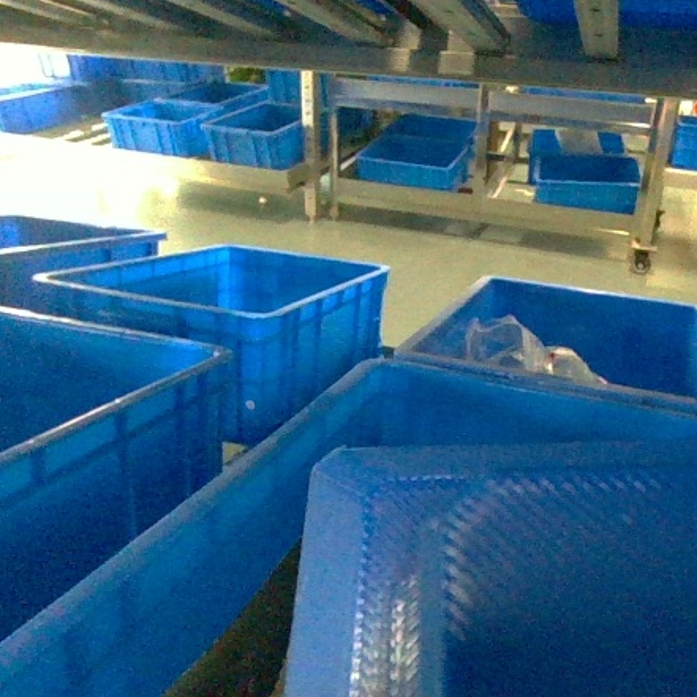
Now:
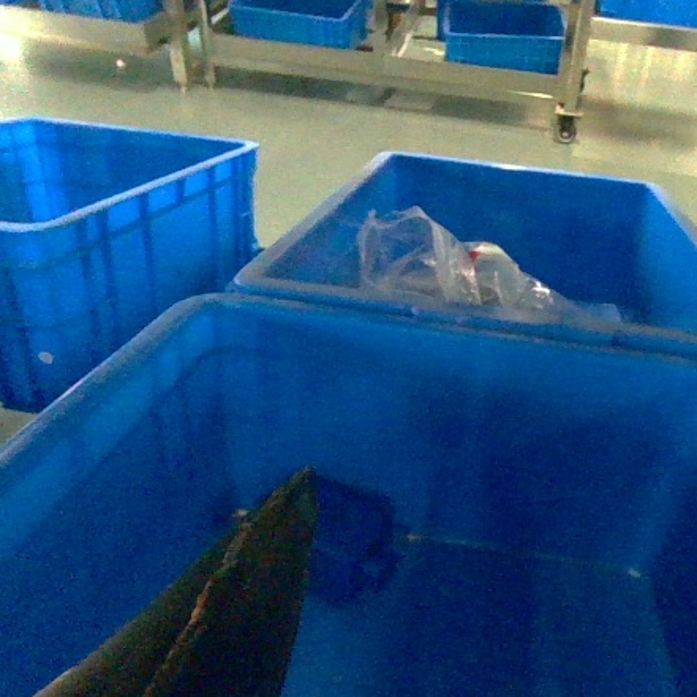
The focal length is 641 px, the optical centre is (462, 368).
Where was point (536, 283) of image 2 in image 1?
[601, 379]
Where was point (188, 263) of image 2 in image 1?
[338, 350]
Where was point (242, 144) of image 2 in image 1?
[378, 267]
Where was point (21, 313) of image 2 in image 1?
[241, 372]
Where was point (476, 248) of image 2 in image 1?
[555, 351]
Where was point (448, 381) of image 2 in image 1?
[530, 423]
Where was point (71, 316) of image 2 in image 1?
[270, 377]
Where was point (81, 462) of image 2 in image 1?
[320, 438]
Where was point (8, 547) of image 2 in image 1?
[291, 471]
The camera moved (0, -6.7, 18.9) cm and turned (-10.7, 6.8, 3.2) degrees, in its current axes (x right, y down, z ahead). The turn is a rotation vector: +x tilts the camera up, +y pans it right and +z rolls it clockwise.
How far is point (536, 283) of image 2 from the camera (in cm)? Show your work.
In image 1: (601, 379)
Lens distortion: small
Corrected for the turn = (601, 379) rotated by (10.7, -6.8, -3.2) degrees = (521, 253)
Disparity in y = 253 − 283 = -30 px
Pixels from centre = 253 − 368 = -115 px
Depth = (focal length × move down − pixels from centre × move ahead) ÷ disparity = (641 × (-6.7) − (-115) × 18.9) ÷ (-30) = (-4294.7 − (-2173.5)) ÷ (-30) = -2121.2 ÷ (-30) = 70.7 cm
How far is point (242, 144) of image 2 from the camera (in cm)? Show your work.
In image 1: (378, 267)
Lens distortion: small
Corrected for the turn = (378, 267) rotated by (10.7, -6.8, -3.2) degrees = (283, 142)
Disparity in x = 283 − 242 = 41 px
Pixels from centre = 283 − 462 = -179 px
Depth = (focal length × move right − pixels from centre × move ahead) ÷ disparity = (641 × 0 − (-179) × 18.9) ÷ 41 = (0 − (-3383.1)) ÷ 41 = 3383.1 ÷ 41 = 82.5 cm
